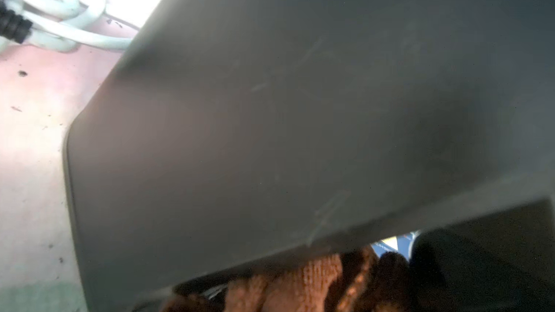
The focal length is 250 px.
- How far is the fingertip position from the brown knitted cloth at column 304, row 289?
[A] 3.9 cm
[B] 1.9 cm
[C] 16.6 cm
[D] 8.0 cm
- A
